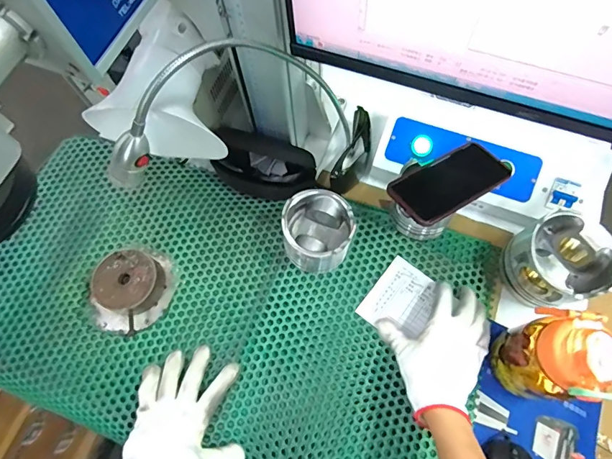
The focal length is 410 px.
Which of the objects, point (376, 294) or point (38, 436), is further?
point (38, 436)

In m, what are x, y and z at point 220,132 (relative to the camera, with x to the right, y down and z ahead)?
(-0.128, -0.146, 0.615)

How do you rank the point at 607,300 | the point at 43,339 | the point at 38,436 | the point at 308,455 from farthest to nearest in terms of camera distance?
the point at 607,300 > the point at 38,436 > the point at 43,339 > the point at 308,455

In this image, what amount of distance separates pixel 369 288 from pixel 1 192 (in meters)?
0.41

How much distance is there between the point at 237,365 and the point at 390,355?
0.20m

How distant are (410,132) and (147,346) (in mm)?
477

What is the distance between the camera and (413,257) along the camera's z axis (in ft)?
1.86

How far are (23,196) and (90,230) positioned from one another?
31.5 cm

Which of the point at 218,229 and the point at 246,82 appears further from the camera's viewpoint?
the point at 218,229

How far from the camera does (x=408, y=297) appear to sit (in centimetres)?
54.8

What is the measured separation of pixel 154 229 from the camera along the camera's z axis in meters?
0.59

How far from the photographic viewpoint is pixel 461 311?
1.635 ft

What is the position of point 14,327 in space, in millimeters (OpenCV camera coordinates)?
(-384, 130, 548)

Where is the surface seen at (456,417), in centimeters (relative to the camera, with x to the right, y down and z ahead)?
(15.5, 19.3, 41.3)

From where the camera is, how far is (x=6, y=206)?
0.29 metres

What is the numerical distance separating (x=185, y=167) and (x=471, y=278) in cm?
46.1

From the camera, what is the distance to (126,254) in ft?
1.81

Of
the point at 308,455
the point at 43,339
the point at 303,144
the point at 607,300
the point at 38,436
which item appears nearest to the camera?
the point at 308,455

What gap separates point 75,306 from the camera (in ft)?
1.83

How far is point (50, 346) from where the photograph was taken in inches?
21.17

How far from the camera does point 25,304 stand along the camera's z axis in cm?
55.9

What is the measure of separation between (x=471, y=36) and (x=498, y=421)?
0.45 meters
